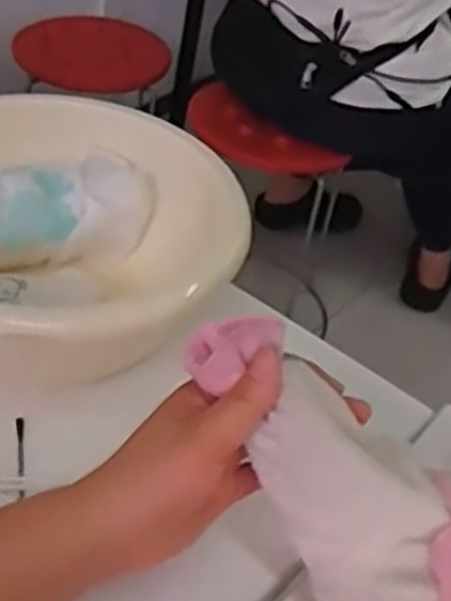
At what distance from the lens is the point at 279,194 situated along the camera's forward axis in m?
1.892

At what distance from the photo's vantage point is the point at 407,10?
1.270 metres

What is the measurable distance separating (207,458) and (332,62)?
3.389 ft

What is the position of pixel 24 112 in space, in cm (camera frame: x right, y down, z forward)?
(-14.4, -13.5, 59.3)

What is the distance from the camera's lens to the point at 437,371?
1856 mm

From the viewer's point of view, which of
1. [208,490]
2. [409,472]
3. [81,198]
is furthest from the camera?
[81,198]

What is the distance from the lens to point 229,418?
367 millimetres

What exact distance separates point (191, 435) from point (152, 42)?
4.443 feet

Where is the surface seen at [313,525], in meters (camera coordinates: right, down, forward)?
(0.038, 0.101, 0.392)

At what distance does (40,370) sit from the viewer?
0.476 meters

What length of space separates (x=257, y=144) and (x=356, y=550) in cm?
111.0

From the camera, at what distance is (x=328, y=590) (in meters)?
0.406

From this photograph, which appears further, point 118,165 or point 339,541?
point 118,165

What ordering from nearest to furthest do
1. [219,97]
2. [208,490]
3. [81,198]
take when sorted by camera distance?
[208,490] < [81,198] < [219,97]

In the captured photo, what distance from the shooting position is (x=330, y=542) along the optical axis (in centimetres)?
39.7

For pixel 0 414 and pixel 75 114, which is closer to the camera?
pixel 0 414

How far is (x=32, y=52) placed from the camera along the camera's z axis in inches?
63.24

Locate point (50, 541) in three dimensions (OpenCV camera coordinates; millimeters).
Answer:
(-73, 100, 349)

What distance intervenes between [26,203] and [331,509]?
289mm

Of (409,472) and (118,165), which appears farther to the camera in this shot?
(118,165)

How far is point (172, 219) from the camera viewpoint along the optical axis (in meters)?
0.625

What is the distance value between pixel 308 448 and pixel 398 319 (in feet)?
4.930

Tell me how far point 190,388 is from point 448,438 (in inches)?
8.90
